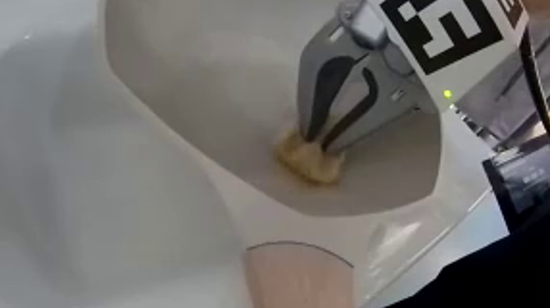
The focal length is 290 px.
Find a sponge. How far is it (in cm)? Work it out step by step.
Location: (300, 156)
Edges: (279, 142), (338, 178)
Span in the image = sqrt((338 - 279)^2 + (178 - 142)^2) = 69 px
Physical span ≈ 6.4 cm
Distance from the camera = focal length * physical span / span in the image = 290 * 6.4 / 69 = 26.9 cm
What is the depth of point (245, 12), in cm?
29.5
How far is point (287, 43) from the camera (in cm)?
32.2
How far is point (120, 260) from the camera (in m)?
0.14
